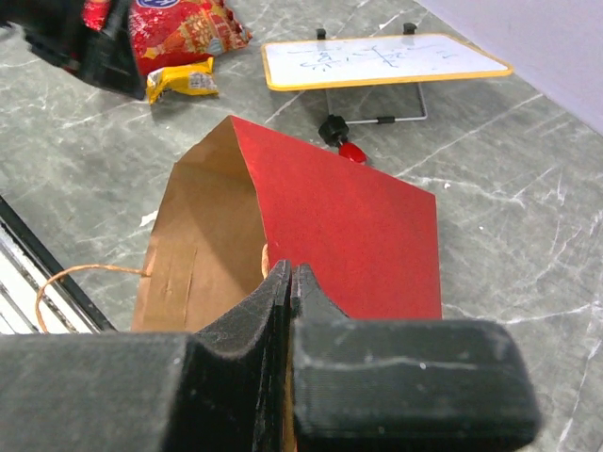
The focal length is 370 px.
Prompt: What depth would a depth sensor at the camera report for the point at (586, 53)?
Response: 0.53 m

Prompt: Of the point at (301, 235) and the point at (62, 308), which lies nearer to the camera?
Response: the point at (301, 235)

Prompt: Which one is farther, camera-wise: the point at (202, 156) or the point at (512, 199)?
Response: the point at (512, 199)

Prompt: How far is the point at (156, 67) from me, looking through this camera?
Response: 0.53 m

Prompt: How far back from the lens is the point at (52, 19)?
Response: 0.34 m

